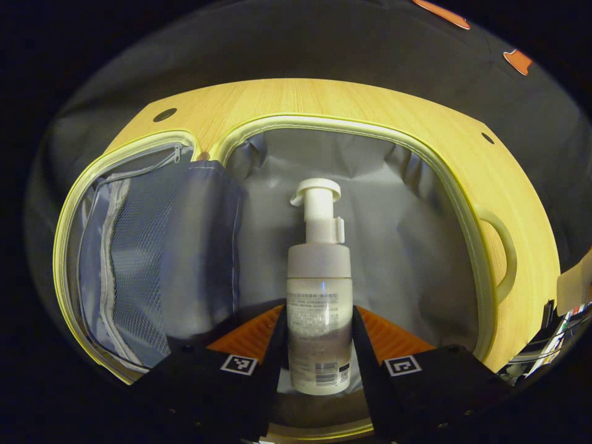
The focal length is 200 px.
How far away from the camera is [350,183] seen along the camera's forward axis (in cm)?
21.0

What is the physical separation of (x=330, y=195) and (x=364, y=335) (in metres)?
0.112

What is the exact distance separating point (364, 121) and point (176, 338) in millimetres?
251

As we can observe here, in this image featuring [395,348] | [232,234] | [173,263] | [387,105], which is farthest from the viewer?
[387,105]

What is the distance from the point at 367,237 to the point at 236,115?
0.321 metres

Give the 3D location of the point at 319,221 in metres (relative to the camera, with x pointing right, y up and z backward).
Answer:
(0.016, 0.001, -0.135)

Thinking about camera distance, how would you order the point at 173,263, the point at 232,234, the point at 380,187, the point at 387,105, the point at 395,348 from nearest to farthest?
the point at 395,348
the point at 173,263
the point at 232,234
the point at 380,187
the point at 387,105

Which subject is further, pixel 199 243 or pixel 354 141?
pixel 354 141

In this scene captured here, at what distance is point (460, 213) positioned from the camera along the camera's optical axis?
0.440 feet

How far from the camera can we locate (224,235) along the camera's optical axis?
0.477 ft

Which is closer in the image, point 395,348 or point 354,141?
point 395,348

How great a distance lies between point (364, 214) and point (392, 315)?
120mm

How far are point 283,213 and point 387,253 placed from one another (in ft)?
0.369

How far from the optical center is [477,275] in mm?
111

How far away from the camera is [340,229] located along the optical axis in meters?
0.132

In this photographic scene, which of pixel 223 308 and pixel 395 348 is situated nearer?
pixel 395 348

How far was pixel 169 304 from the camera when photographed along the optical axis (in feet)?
0.301

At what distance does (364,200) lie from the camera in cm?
20.2

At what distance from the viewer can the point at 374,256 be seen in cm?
17.7

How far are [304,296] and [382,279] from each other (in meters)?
0.096

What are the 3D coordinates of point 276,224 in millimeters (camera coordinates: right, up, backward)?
(-18, -3, -185)

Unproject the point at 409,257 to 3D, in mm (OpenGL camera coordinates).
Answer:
(114, -41, -173)

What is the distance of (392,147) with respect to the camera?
0.575ft
